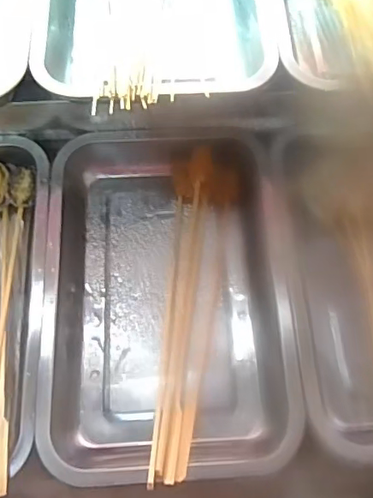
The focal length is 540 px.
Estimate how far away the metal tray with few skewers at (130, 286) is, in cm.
51.0
